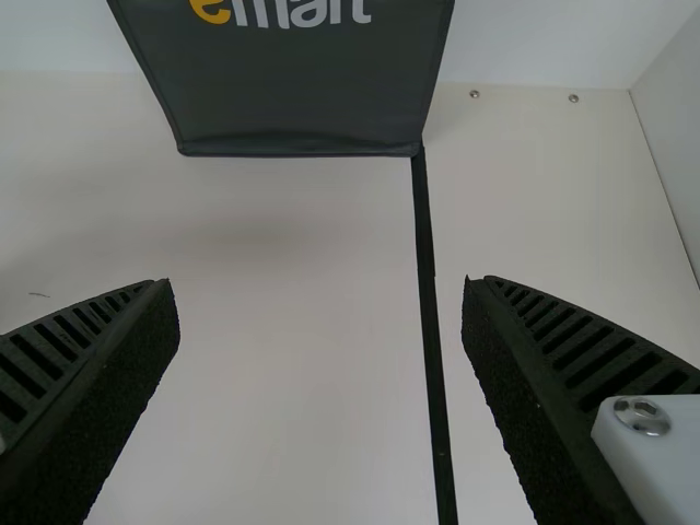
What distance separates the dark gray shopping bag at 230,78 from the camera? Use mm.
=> 417 millimetres
